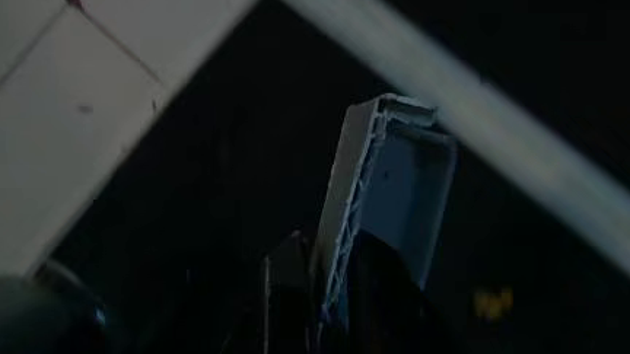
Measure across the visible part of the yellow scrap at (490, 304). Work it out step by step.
True size ~ 4.3 cm
Opposite edges: (473, 304), (512, 304)
Size in pixels = 512 - 473 = 39 px
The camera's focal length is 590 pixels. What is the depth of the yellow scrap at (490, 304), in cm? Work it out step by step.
Distance from the camera = focal length * true size / size in pixels = 590 * 4.3 / 39 = 65.1 cm
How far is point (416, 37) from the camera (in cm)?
67.2
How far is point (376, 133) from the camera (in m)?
0.10
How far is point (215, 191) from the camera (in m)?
0.70
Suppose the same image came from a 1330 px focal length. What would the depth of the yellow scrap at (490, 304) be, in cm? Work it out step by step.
Distance from the camera = focal length * true size / size in pixels = 1330 * 4.3 / 39 = 146.6 cm
